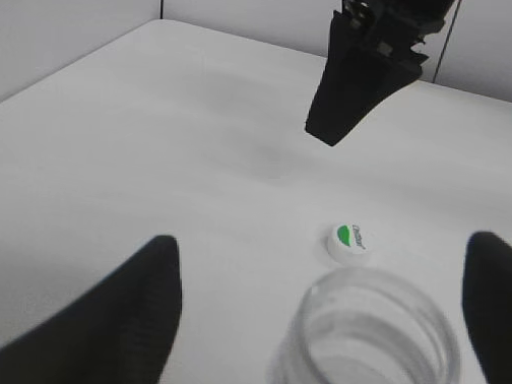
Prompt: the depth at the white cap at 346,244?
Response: 34.8 centimeters

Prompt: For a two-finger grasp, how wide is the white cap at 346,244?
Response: 2.8 centimeters

